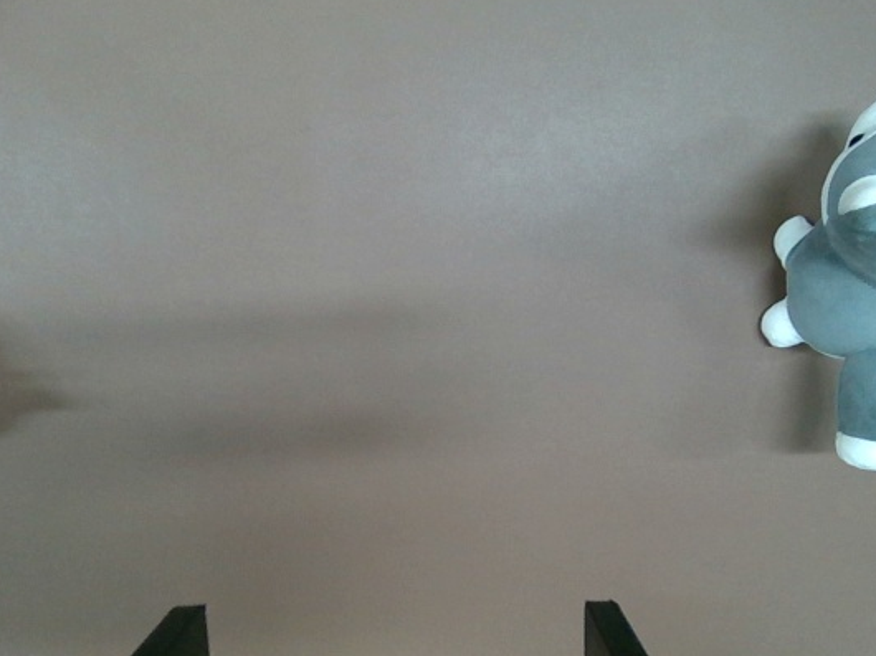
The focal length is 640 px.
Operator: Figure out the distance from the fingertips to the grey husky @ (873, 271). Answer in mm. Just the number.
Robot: 436
